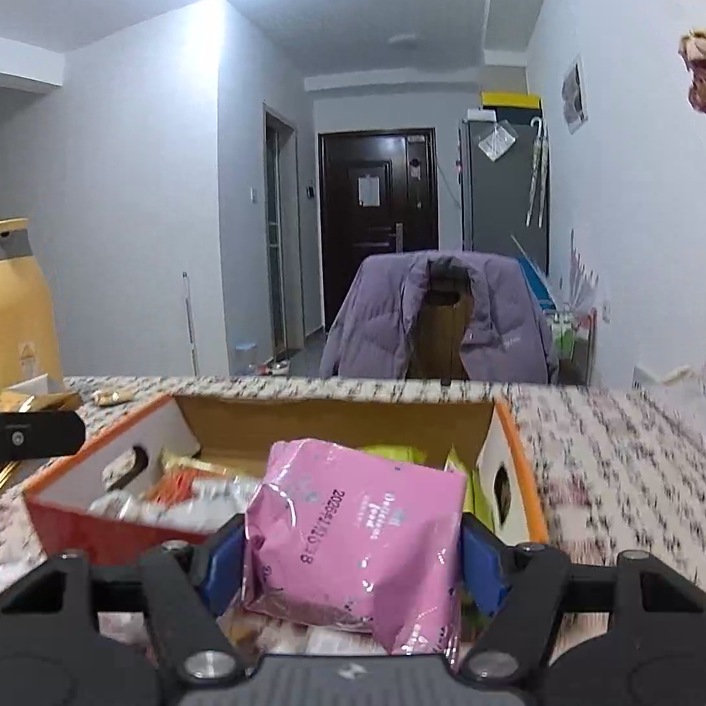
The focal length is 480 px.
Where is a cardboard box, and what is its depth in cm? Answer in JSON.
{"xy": [228, 432], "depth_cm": 47.8}
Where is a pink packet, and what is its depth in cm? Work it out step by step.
Position in the image: (351, 537)
Edge pixels: (246, 521), (457, 570)
Apparent span = √((457 − 246)² + (570 − 521)²) = 217 px
Physical span ≈ 6.0 cm
Depth = focal length × physical span / apparent span = 480 × 6.0 / 217 = 13.3 cm
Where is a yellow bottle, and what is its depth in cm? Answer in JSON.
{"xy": [13, 294], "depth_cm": 57.6}
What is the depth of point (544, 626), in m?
0.064
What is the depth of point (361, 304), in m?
1.266
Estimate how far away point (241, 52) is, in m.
2.585
